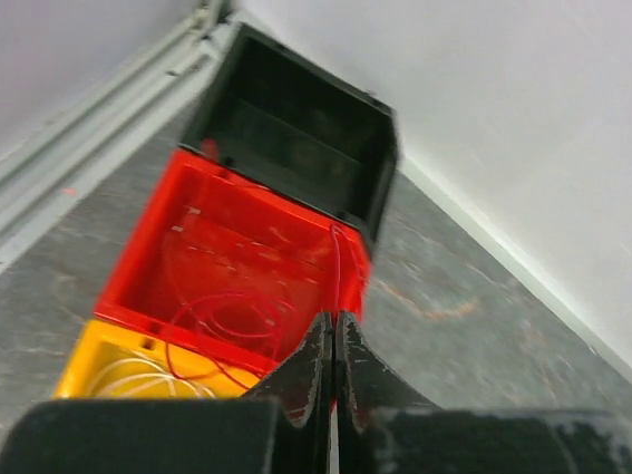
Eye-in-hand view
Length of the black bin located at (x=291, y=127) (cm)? around 17.6 cm
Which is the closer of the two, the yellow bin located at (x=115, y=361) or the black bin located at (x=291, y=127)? The yellow bin is the nearer one.
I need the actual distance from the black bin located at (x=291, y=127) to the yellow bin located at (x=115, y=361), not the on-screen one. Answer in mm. Around 255 mm.
